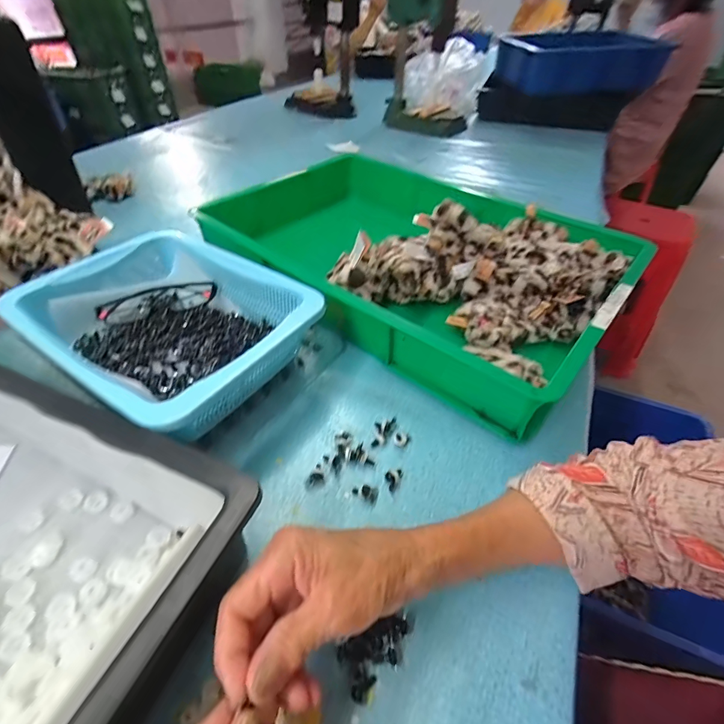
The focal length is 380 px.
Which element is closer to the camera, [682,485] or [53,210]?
[682,485]

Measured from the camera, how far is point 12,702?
8.95 inches

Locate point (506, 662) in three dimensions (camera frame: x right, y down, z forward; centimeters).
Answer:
(9.6, 20.0, 25.5)

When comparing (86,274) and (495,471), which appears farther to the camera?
(86,274)

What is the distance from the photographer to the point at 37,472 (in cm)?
33.8

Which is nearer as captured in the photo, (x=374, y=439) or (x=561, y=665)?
(x=561, y=665)

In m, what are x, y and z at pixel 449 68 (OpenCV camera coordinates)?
(0.307, -1.032, 1.352)

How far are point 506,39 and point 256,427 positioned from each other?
1413 millimetres

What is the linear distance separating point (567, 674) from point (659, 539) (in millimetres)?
110

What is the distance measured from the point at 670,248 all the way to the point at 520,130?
2.115 ft

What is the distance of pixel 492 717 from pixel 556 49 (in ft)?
4.672

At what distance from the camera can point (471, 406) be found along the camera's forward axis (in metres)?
0.398

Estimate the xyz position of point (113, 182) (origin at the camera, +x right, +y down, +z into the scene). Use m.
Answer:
(-0.503, -0.363, 0.774)

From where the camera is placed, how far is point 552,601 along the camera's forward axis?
283 millimetres

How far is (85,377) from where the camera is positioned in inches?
12.33

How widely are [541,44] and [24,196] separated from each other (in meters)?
1.269

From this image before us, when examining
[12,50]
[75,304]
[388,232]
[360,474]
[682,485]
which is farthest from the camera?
[388,232]

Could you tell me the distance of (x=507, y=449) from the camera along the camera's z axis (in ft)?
1.238

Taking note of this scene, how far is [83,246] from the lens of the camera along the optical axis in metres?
0.546

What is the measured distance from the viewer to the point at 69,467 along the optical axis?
34.2cm

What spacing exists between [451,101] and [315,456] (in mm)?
1275

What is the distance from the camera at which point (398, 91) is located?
113.6 cm

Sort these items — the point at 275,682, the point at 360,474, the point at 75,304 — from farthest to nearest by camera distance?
the point at 75,304
the point at 360,474
the point at 275,682
